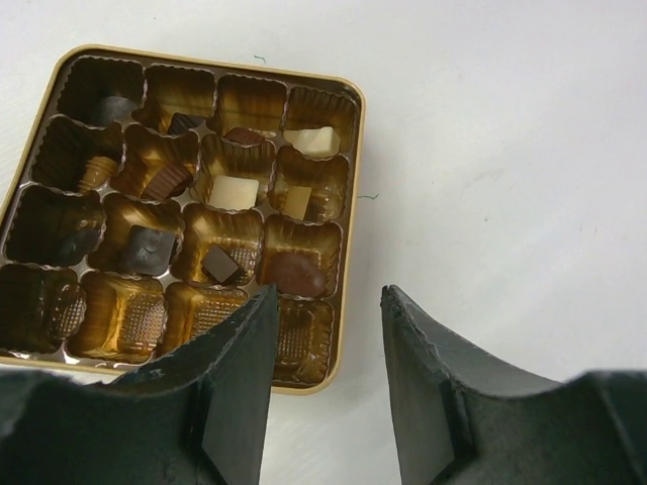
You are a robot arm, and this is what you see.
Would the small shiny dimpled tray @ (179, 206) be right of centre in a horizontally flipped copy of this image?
yes
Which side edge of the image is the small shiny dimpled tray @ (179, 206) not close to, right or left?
right
